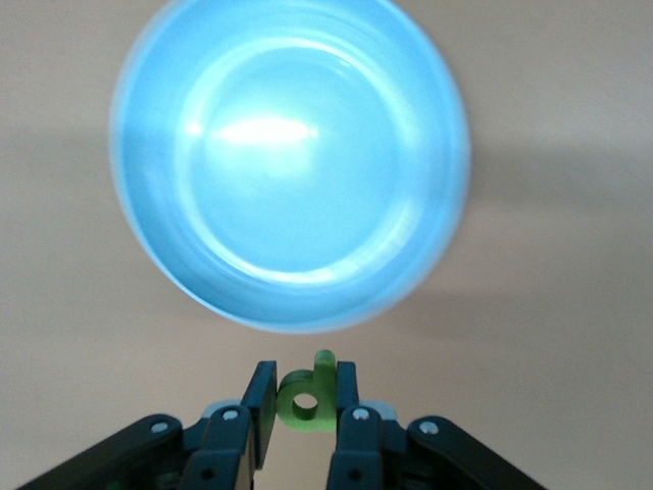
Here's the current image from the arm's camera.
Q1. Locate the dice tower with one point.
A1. I don't see any dice tower in this image.

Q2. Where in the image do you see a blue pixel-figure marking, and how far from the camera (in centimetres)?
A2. No blue pixel-figure marking in view, so I can't say.

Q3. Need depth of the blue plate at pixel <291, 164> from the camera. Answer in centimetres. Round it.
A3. About 24 cm.

